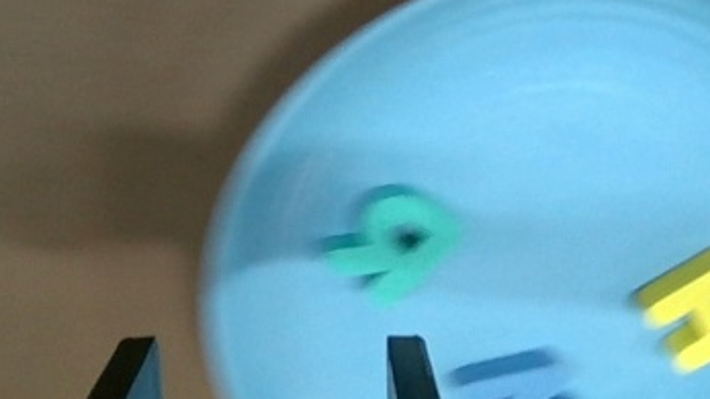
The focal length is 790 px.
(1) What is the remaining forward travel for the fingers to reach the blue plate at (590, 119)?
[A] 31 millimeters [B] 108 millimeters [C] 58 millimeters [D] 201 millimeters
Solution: [C] 58 millimeters
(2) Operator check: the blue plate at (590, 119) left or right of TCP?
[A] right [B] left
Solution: [A] right
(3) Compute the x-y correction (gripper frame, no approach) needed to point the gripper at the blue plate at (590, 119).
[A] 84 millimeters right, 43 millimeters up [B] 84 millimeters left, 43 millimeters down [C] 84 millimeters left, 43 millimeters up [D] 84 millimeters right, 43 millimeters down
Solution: [A] 84 millimeters right, 43 millimeters up
